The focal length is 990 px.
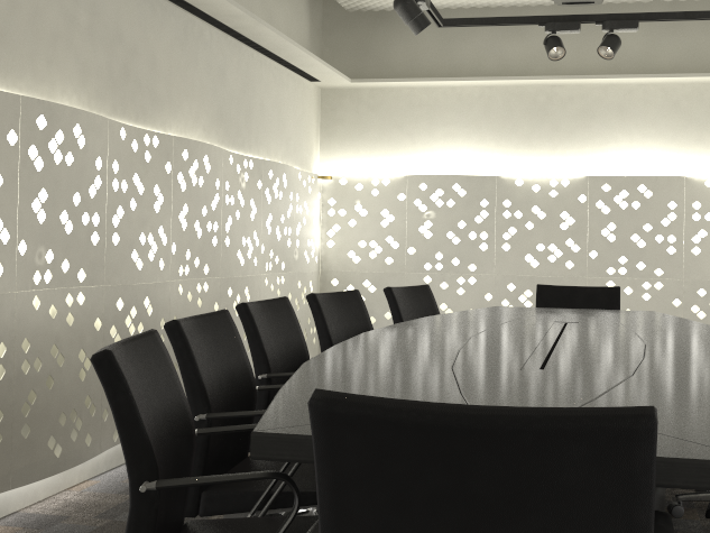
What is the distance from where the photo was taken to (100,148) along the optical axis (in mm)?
3828

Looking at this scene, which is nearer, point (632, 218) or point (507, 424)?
point (507, 424)

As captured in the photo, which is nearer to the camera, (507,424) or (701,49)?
(507,424)

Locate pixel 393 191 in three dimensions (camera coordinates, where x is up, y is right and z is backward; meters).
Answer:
(0.51, 0.26, -6.67)

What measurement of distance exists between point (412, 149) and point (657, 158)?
64.0 inches

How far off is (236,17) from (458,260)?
2578 millimetres

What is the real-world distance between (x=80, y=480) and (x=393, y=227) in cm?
325

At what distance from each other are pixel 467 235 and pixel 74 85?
3.35 m

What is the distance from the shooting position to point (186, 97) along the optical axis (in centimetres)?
474

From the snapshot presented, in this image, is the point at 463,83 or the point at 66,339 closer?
the point at 66,339

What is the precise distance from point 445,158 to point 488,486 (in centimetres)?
565

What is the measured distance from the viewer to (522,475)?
1.15 meters

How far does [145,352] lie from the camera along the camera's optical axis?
1930mm

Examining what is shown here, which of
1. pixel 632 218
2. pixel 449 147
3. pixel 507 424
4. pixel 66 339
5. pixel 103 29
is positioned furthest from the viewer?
pixel 449 147

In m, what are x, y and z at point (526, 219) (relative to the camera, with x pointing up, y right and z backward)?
(0.31, 1.12, -6.44)

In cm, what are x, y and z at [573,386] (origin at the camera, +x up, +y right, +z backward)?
(-24, 44, -201)

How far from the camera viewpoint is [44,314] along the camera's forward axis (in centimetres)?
353

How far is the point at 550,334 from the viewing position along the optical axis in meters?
3.22

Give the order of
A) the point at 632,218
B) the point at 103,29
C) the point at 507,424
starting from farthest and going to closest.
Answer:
1. the point at 632,218
2. the point at 103,29
3. the point at 507,424

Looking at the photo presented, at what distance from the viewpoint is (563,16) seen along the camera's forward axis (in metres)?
4.89

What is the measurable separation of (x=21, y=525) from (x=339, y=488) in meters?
2.39

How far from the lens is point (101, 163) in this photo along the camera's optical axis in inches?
152

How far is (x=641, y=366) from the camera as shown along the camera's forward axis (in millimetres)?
2375
